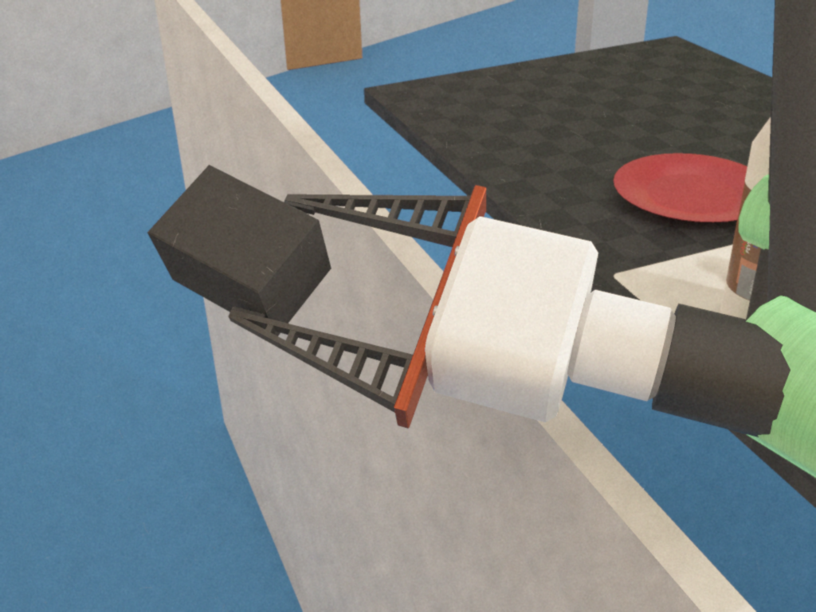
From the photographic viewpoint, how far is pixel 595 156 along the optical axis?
4.276 feet

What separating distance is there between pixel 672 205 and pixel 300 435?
537 mm

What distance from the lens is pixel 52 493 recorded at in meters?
1.643

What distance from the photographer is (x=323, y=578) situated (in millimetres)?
1180

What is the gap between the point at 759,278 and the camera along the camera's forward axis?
0.820 m

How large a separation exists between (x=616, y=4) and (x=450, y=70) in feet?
4.247

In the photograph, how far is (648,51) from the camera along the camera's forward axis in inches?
66.29

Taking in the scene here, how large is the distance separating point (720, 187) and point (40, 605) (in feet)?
3.837

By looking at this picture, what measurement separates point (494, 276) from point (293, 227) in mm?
101

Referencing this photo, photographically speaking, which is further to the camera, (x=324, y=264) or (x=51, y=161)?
(x=51, y=161)

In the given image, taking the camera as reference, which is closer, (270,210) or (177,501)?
(270,210)

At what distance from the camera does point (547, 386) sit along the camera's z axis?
15.89 inches

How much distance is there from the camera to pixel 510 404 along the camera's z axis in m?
0.429

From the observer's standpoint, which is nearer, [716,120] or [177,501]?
[716,120]

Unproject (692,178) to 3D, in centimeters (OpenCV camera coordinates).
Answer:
(37.4, -16.8, 122.9)

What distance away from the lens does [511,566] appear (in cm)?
56.7

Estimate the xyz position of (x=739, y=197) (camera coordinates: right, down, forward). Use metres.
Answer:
(0.417, -0.137, 1.179)

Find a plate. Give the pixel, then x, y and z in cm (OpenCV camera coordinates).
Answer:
(684, 186), at (35.7, -15.5, 121.0)
